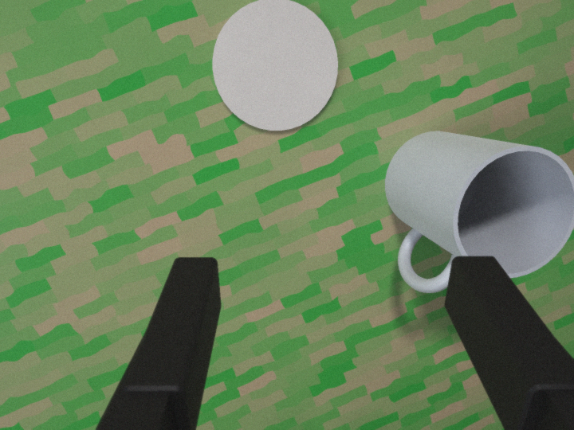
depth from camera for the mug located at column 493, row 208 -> approx. 37.5cm
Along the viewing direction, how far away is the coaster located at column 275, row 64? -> approx. 35.3cm
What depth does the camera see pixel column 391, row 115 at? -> approx. 38.1cm
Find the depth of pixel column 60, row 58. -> approx. 33.3cm
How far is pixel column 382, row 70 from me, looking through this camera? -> approx. 37.1cm
